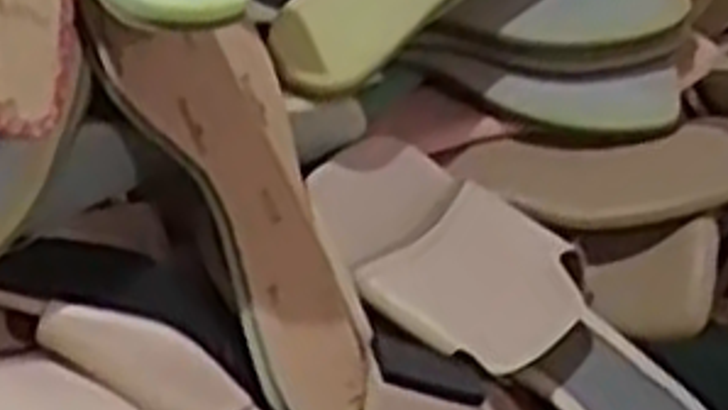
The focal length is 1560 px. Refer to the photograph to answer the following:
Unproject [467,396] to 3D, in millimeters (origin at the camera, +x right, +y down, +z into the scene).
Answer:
(43, 80, 652)

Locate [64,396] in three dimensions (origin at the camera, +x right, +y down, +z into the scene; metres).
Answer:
(-0.114, 0.073, 0.594)

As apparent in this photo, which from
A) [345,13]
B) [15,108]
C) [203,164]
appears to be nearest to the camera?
[15,108]

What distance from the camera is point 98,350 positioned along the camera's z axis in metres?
0.607

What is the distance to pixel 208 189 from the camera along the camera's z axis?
0.634 meters

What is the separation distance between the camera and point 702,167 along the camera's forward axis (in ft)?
2.402

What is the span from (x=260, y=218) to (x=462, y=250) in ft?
0.366

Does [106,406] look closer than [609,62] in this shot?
Yes

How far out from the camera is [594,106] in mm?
755

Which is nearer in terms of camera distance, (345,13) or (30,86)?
(30,86)

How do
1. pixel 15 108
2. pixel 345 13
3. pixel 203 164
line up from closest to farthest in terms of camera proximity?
pixel 15 108, pixel 203 164, pixel 345 13

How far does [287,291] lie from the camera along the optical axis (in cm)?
64.6

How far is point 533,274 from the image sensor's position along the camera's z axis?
2.361ft

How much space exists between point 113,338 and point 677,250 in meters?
0.276

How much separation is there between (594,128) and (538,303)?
0.096 meters

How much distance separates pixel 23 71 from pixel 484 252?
0.245 meters

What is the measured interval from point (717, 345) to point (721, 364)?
0.48 inches

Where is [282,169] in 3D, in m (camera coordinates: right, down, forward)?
(-0.035, -0.015, 0.661)

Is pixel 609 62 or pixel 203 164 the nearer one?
pixel 203 164

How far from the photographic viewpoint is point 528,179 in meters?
0.768

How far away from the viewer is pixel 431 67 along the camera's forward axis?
780mm

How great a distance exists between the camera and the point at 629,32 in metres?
0.747

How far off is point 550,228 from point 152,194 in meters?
0.190
